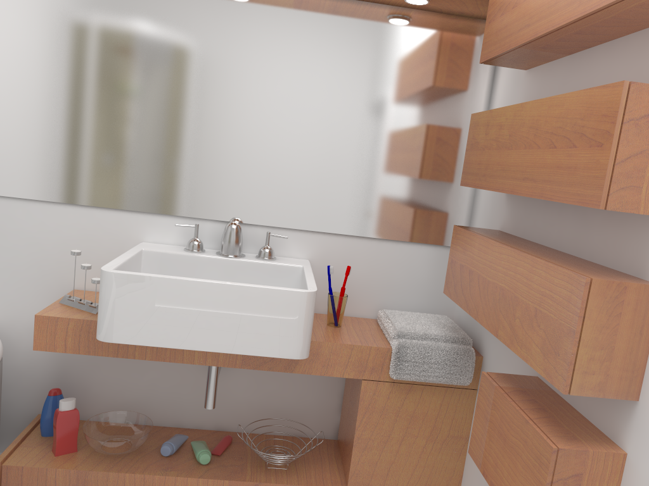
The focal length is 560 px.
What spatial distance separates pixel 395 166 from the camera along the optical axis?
86.9 inches

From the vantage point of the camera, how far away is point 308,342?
1.75 meters

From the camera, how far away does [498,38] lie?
173 centimetres

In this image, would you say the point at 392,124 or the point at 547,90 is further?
the point at 392,124

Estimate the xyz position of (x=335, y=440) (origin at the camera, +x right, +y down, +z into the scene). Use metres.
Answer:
(0.05, 0.83, 2.36)

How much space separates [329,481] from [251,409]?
18.0 inches

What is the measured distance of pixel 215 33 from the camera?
6.83 ft

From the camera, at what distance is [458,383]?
196 cm

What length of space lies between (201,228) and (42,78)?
0.79 metres

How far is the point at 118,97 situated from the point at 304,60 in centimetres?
71

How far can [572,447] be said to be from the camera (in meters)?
1.17

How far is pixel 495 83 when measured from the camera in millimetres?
2156

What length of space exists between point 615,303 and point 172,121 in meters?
1.63

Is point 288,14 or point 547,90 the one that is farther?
point 288,14

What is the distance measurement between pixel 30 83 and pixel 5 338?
3.24 feet

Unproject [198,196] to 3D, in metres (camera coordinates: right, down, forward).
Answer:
(-0.49, -0.18, 2.17)

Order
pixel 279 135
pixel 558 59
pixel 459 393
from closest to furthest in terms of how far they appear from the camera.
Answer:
pixel 558 59 → pixel 459 393 → pixel 279 135

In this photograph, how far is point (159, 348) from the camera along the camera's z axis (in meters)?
1.89

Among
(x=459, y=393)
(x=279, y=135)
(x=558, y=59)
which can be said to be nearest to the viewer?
(x=558, y=59)

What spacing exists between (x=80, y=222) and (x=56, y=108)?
430mm

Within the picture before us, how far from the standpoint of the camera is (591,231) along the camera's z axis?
55.1 inches

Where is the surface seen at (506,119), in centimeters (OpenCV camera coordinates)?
(52, -35, 160)

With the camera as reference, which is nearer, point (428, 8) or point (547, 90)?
point (547, 90)
